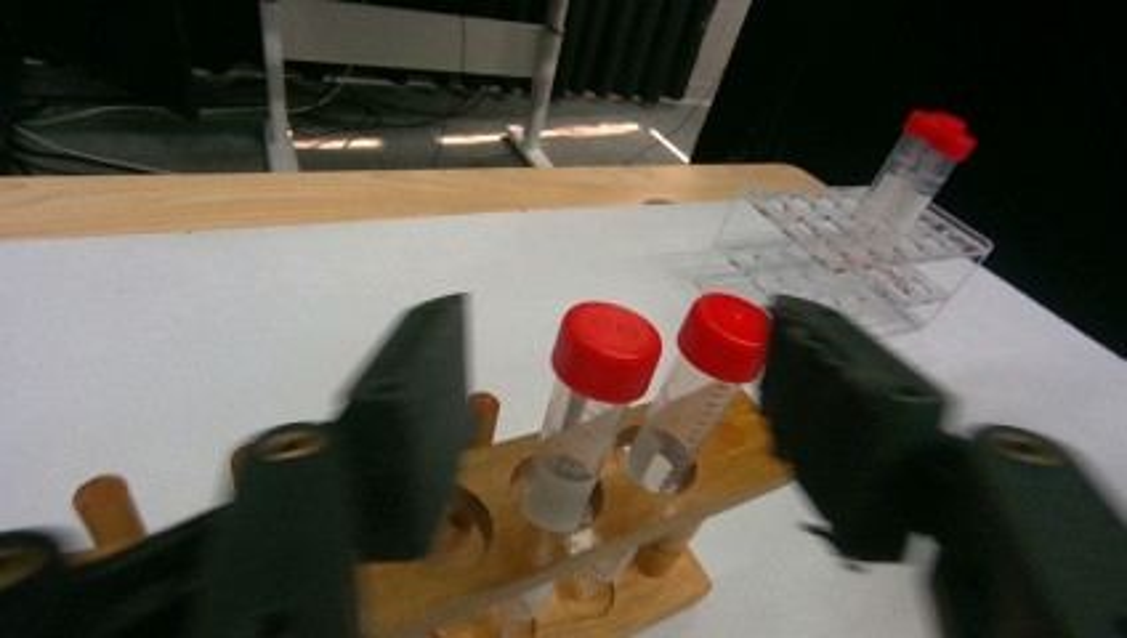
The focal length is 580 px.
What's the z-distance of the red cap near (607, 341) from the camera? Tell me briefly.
Around 11.0 cm.
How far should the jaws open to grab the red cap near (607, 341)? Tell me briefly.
2.0 cm wide.
